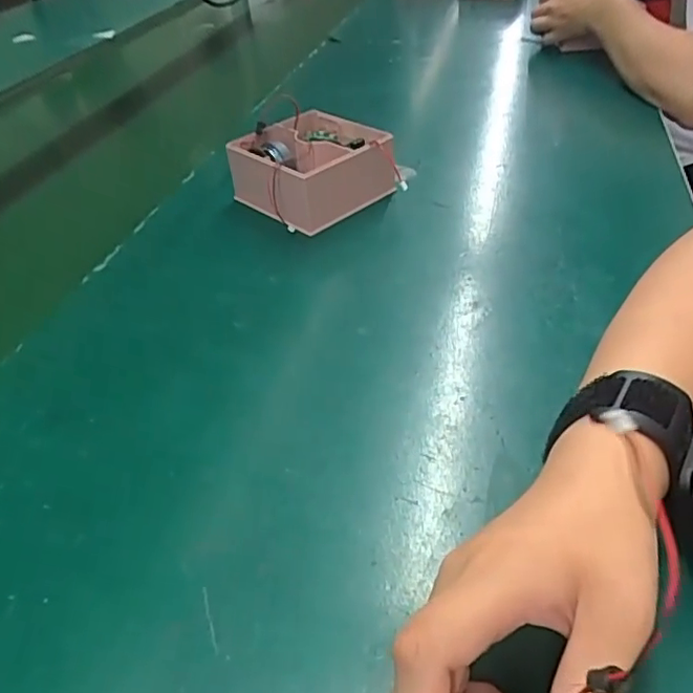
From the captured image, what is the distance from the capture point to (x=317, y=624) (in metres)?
0.240

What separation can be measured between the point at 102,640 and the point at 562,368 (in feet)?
0.870

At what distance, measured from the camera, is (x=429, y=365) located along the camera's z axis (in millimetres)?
351

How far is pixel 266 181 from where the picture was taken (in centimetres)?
47.7

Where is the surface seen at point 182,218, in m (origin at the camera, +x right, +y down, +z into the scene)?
(-0.138, -0.108, 0.506)

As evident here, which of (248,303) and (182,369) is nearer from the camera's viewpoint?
(182,369)

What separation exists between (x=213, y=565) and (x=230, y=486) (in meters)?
0.042

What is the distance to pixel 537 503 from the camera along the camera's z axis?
211 mm

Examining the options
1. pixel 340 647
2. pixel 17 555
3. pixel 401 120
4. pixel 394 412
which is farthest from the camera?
pixel 401 120

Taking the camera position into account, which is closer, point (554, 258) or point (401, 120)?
point (554, 258)

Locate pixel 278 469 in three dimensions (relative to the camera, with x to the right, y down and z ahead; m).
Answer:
(-0.034, 0.061, 0.300)

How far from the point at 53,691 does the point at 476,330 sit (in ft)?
0.908

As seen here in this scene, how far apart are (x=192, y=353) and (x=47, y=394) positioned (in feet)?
0.277

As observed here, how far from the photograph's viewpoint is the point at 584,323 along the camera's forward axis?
14.44 inches

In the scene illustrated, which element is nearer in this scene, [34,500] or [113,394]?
[34,500]

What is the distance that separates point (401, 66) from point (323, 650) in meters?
0.765

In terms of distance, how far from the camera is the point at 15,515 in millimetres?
289

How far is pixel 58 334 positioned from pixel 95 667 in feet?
0.772

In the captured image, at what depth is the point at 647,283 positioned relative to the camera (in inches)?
12.61

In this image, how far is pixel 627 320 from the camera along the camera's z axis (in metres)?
0.295

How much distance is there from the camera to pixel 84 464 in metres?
0.309

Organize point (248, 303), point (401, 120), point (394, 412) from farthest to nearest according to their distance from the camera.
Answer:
point (401, 120) → point (248, 303) → point (394, 412)

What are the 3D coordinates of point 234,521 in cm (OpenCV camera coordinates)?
(-5.2, 8.1, 27.7)
